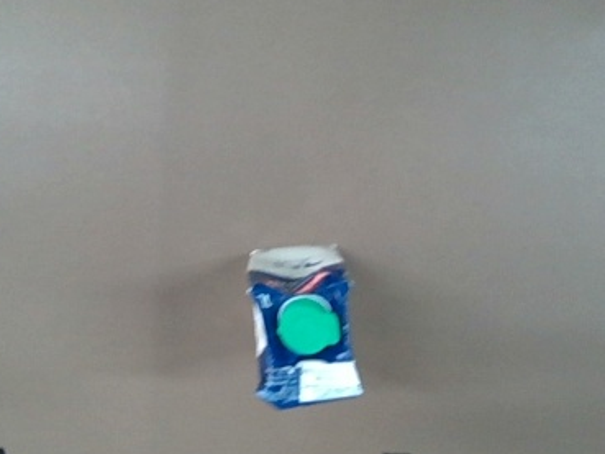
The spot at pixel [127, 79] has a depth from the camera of 54.4 cm.
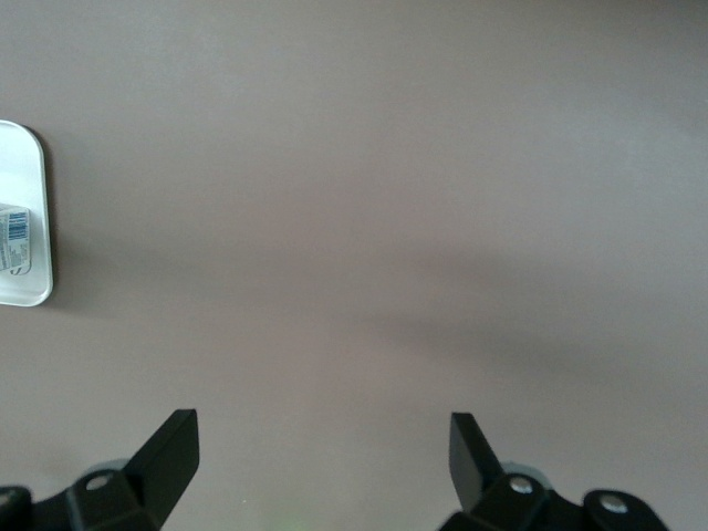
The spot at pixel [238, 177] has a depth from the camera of 49.4 cm.
